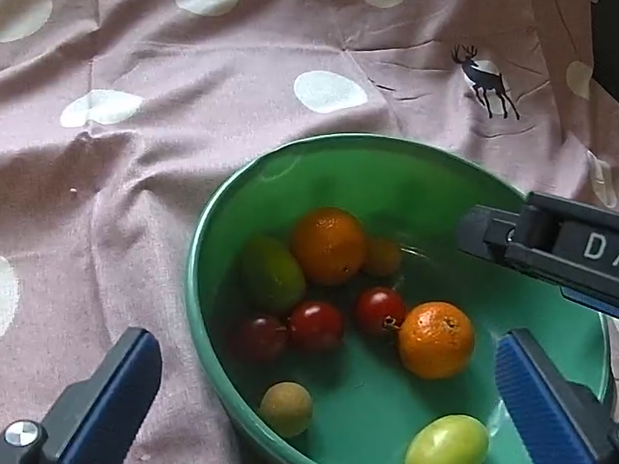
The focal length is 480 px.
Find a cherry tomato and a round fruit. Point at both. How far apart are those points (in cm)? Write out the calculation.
Cherry tomato: pixel (316, 325), depth ≈ 24.4 cm
Round fruit: pixel (447, 453), depth ≈ 19.8 cm
Gap in the image plane ≈ 8.1 cm
Depth gap = 24.4 − 19.8 = 4.6 cm
Straight-line distance = √(gap in the image plane² + depth gap²) = √(8.1² + 4.6²) = 9.3 cm
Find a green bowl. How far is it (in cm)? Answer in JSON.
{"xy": [408, 191], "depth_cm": 30.0}
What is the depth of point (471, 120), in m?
0.457
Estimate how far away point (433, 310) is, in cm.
25.2
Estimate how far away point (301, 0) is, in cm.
49.7
